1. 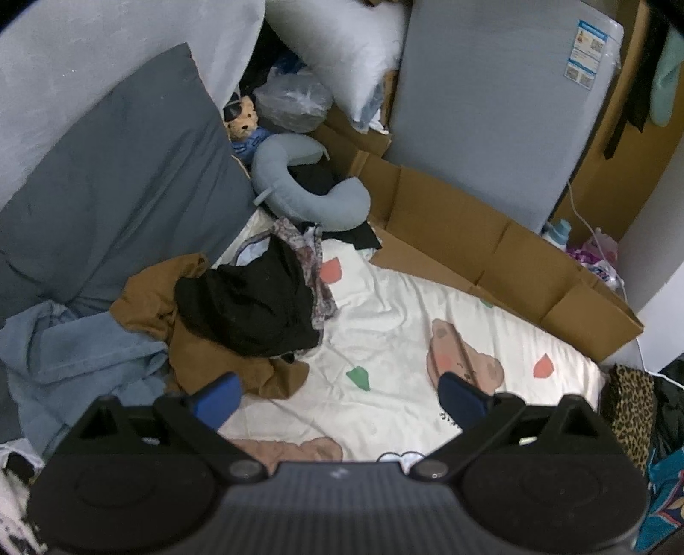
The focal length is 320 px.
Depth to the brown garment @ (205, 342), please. Roughly 49.7 centimetres.
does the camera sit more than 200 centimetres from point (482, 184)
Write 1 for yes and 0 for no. 0
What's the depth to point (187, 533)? Its depth is about 3.7 centimetres.
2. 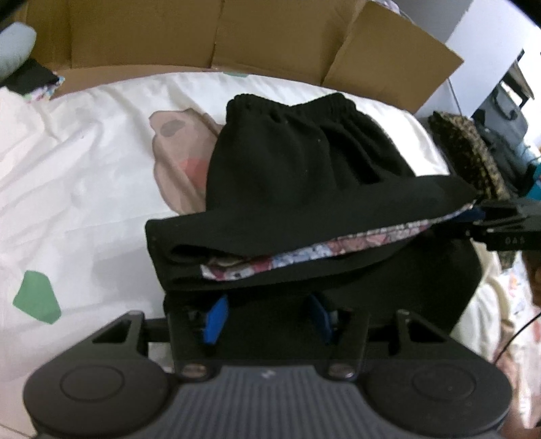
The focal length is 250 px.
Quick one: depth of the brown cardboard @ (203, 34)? Looks like 31.6 centimetres.
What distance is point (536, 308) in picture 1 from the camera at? That's 69.7 centimetres.
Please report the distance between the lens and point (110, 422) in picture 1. I'd estimate 7.3 centimetres.
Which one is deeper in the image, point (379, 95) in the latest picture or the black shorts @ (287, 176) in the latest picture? Point (379, 95) in the latest picture sits farther back.
